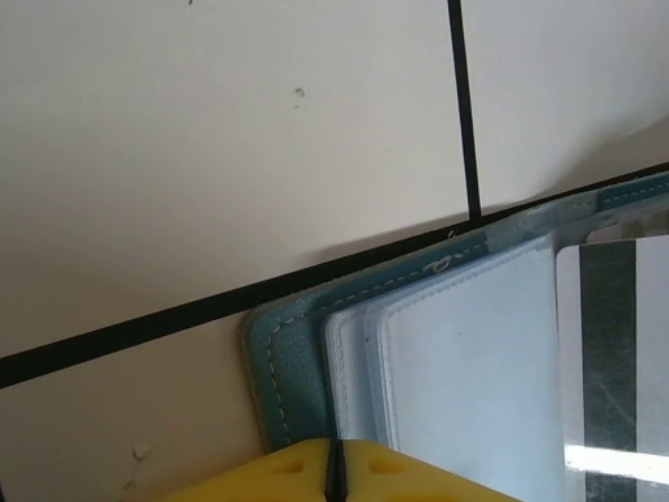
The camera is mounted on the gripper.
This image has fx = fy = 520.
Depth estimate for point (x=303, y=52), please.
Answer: 89 millimeters
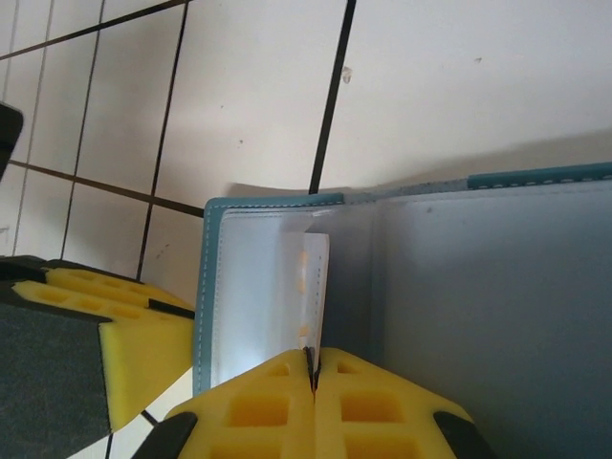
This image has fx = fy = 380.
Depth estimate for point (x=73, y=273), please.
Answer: 153 millimeters
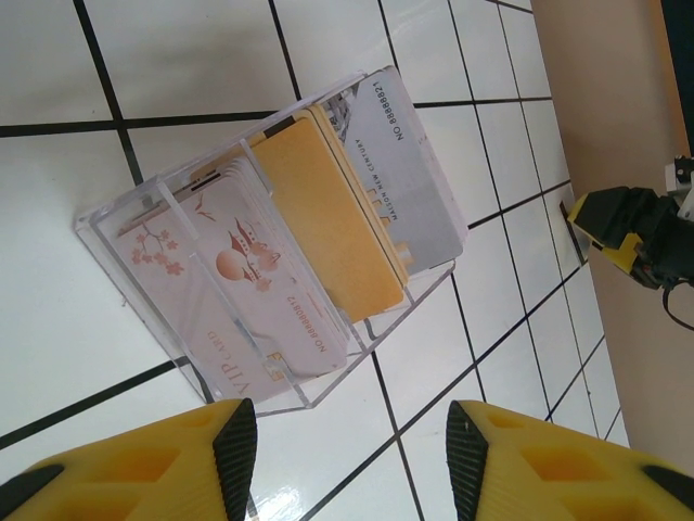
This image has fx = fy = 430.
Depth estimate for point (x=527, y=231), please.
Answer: 420 millimeters
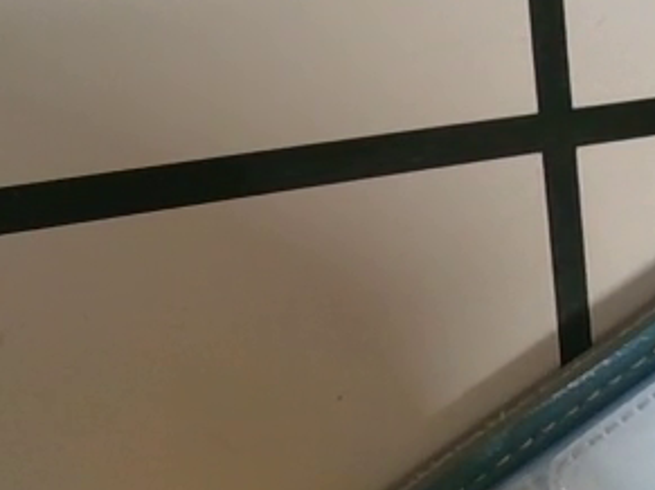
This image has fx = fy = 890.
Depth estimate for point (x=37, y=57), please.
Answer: 78 millimeters
